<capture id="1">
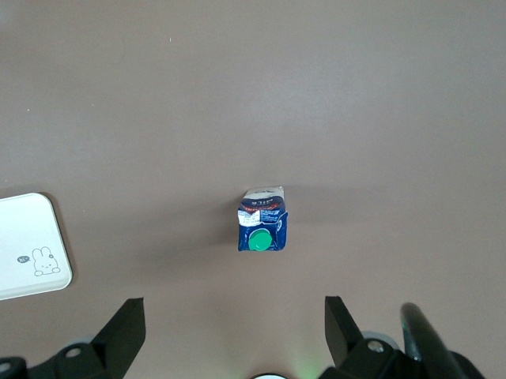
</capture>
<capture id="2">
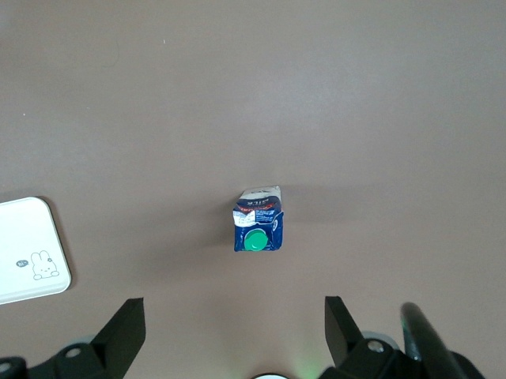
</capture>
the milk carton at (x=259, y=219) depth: 0.440 m
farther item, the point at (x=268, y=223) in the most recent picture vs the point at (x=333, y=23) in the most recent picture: The point at (x=333, y=23) in the most recent picture
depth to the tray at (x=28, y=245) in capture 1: 0.659 m
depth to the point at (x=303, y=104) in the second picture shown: 0.601 m
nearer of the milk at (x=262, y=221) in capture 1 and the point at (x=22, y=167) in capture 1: The milk at (x=262, y=221) in capture 1
